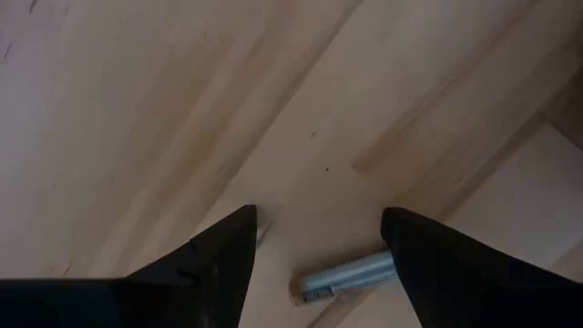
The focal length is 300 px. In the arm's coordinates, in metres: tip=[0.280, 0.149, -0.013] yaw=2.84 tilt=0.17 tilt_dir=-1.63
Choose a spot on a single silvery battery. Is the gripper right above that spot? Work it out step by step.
Single silvery battery: at (346, 277)
Going straight down, the gripper lands at: (320, 218)
Offset right in the picture ≈ 0.009 m
Offset up in the picture ≈ -0.017 m
Picture right, in the arm's axes = (cos(yaw), sin(yaw)) = (cos(2.84), sin(2.84)) = (-0.955, 0.297)
Picture up, in the arm's axes = (-sin(yaw), cos(yaw)) = (-0.297, -0.955)
Move = offset right · picture right + offset up · picture up = 0.009 · (-0.955, 0.297) + (-0.017) · (-0.297, -0.955) = (-0.004, 0.019) m
New position = tip + move = (0.280, 0.149) + (-0.004, 0.019) = (0.276, 0.168) m
Distance to move = √((-0.004)² + 0.019²) = 0.019 m
Lined up (within 0.02 m)? 0.019 < 0.02, so yes
